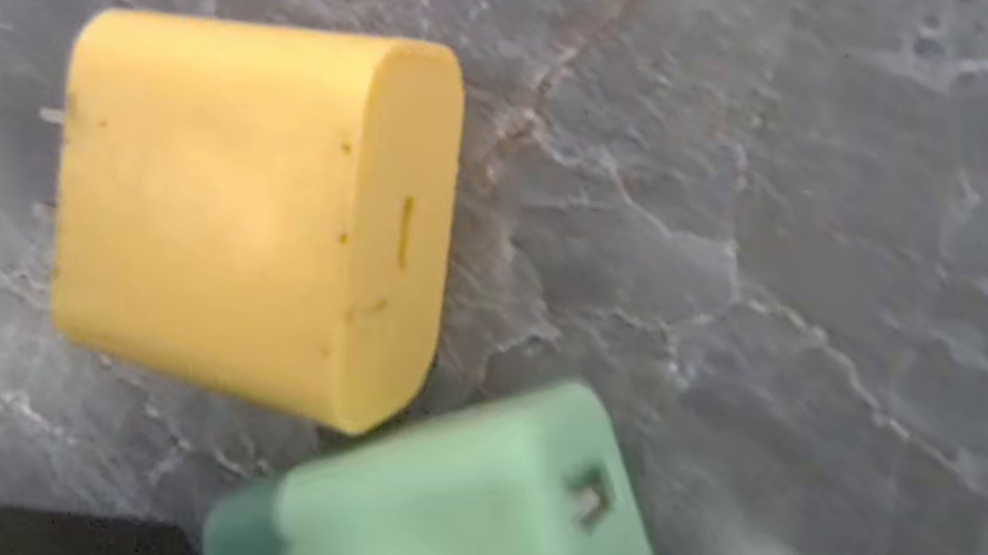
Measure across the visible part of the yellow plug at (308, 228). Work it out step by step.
Physical span: about 4.5 cm
Edge pixels: (59, 202), (450, 243)
Span in the image = sqrt((450 - 59)^2 + (243 - 202)^2) = 393 px
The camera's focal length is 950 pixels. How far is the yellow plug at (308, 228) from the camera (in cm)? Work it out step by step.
Distance = focal length * physical span / span in the image = 950 * 4.5 / 393 = 10.9 cm
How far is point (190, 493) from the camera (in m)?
0.133
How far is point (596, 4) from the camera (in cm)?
10.8
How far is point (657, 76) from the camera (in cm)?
10.6
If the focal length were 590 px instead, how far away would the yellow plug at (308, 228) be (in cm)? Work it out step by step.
Distance = focal length * physical span / span in the image = 590 * 4.5 / 393 = 6.8 cm
